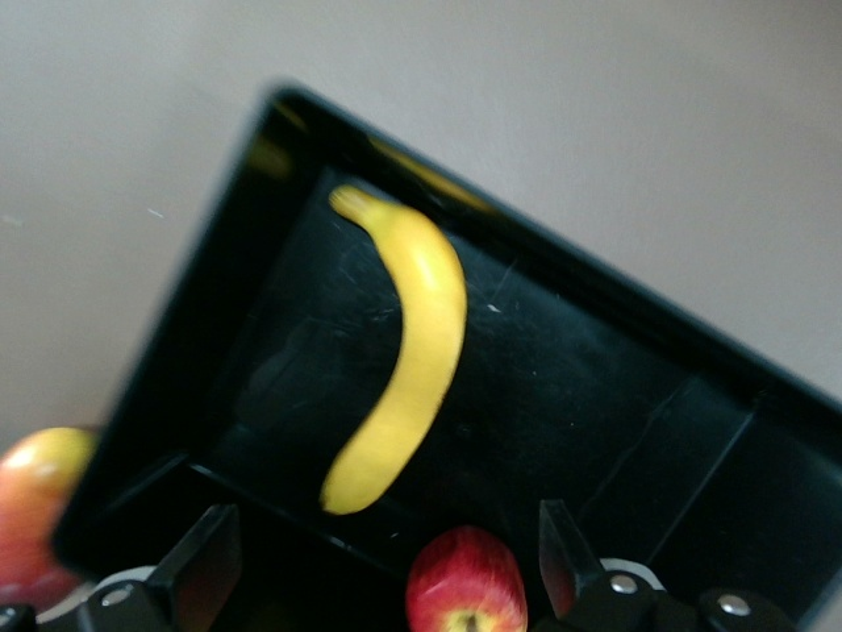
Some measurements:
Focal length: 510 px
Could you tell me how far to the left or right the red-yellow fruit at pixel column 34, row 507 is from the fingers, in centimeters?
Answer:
left by 21.0 cm
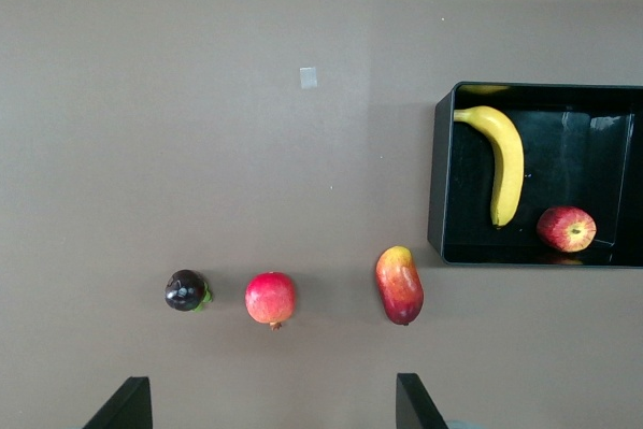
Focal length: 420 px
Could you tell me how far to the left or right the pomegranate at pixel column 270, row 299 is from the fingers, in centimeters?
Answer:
left by 3.7 cm
